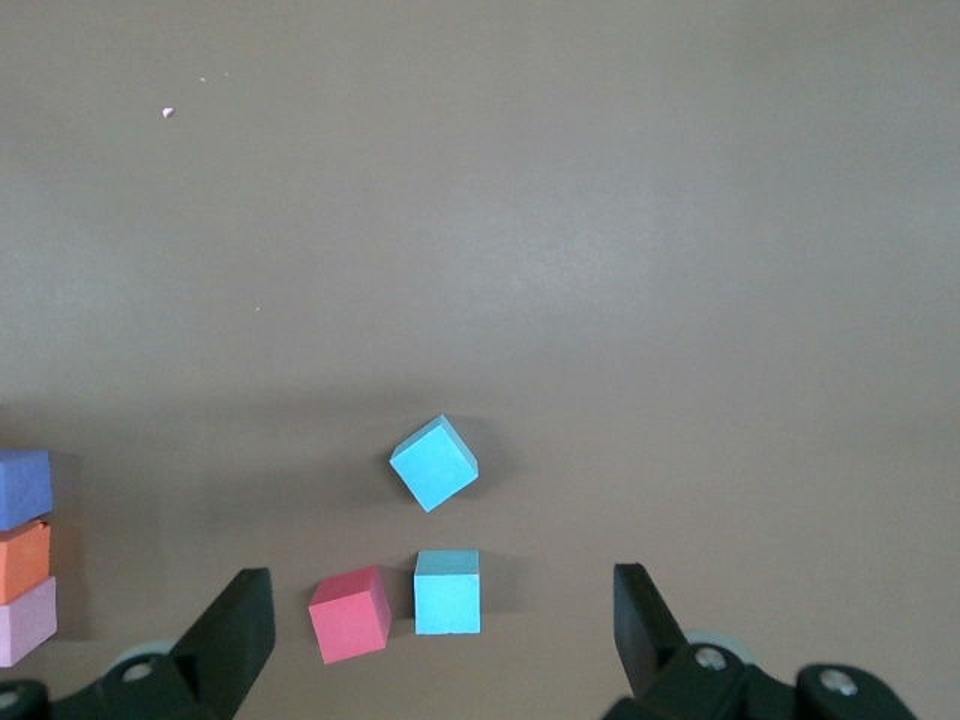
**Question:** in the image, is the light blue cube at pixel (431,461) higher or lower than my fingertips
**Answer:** Higher.

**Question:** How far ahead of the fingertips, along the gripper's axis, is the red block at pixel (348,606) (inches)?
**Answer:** 14.1 in.

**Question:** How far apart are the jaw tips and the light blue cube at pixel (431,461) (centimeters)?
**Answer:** 37.2 cm.

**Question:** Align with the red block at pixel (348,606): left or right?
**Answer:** Left.

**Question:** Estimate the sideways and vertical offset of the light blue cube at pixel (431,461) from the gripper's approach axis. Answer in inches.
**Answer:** 1.3 in to the left, 2.9 in down.

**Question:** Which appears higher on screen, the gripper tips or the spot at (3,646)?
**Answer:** The gripper tips.

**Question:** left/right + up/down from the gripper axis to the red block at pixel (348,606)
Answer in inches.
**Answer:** 4.4 in to the left, 8.3 in down.

